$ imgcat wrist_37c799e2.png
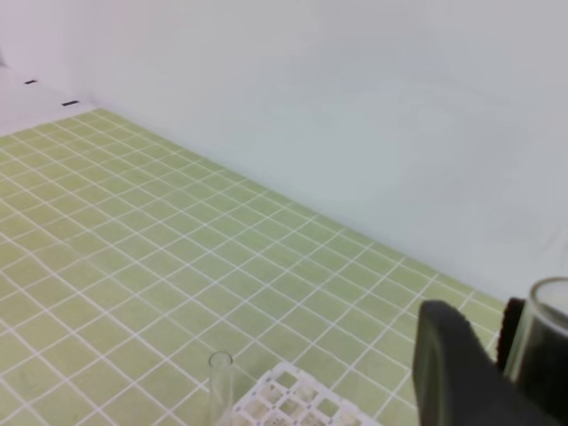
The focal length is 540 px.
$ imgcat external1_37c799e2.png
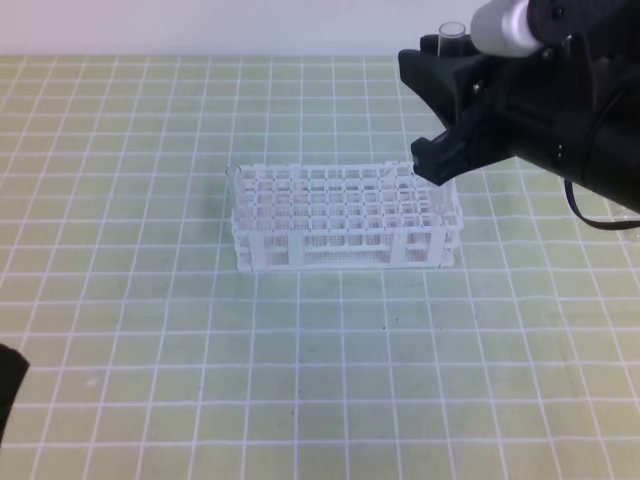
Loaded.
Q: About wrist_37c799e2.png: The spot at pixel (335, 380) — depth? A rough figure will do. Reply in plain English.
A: The depth is 21 in.
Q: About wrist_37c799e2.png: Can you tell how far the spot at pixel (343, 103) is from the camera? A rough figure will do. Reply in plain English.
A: 27 in or so.
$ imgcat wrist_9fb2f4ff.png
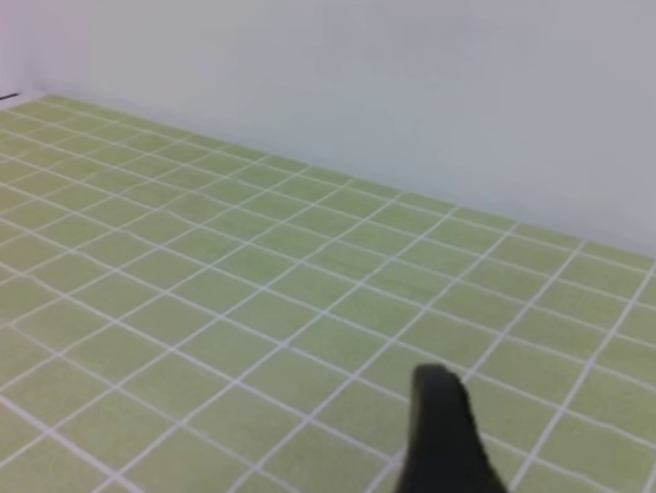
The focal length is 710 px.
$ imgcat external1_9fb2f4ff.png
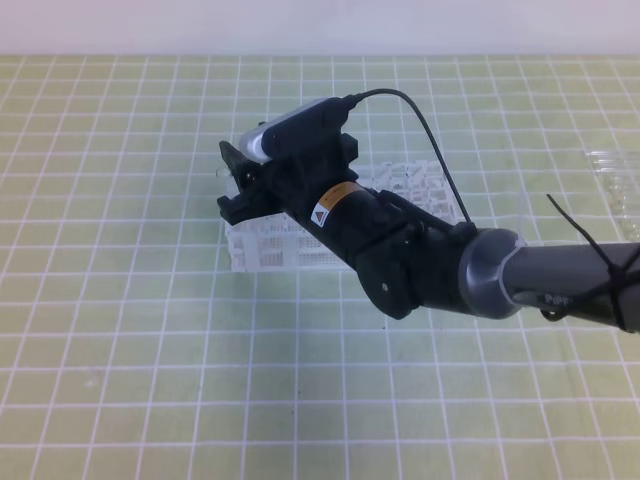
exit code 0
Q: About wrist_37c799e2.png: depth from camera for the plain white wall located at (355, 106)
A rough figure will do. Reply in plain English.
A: Somewhere near 27 in.
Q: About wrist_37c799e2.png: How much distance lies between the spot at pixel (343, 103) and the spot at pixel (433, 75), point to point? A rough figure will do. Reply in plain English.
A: Around 5 in, point to point.
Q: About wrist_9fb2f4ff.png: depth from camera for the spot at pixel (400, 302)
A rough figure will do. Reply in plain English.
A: About 17 in from the camera.
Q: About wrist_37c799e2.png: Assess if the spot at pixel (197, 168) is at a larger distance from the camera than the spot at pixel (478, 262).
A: yes
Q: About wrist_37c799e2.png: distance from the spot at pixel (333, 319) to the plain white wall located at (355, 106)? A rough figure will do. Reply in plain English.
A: Just about 11 in.
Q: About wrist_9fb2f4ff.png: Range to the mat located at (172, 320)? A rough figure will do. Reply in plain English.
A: 16 in.
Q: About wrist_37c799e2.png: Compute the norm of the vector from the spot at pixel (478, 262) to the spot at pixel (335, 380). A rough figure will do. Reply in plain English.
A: About 10 in apart.
